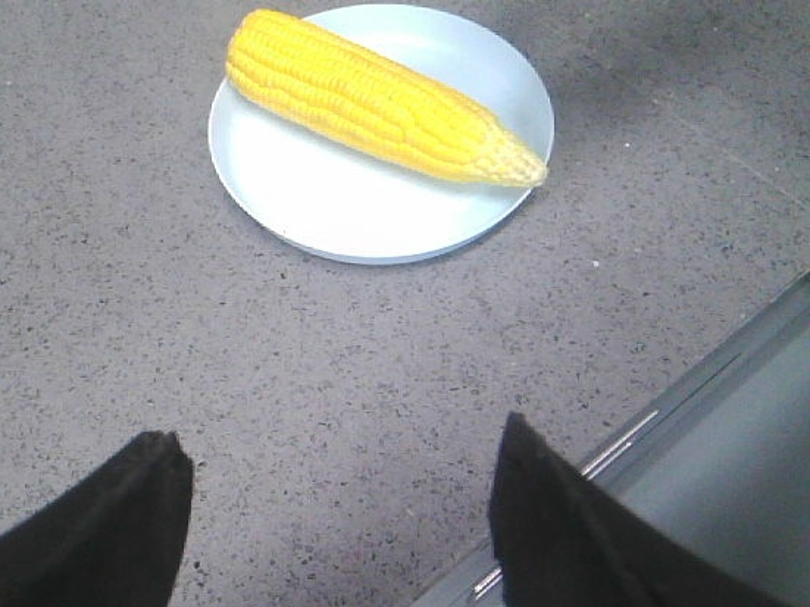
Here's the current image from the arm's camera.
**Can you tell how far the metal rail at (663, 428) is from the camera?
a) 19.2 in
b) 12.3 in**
b

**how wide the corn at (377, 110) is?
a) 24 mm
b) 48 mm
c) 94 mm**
b

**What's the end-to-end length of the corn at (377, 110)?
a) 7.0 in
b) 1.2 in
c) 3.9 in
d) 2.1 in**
a

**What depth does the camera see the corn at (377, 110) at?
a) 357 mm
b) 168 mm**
a

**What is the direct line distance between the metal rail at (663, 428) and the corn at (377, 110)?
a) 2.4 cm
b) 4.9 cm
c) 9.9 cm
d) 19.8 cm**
d

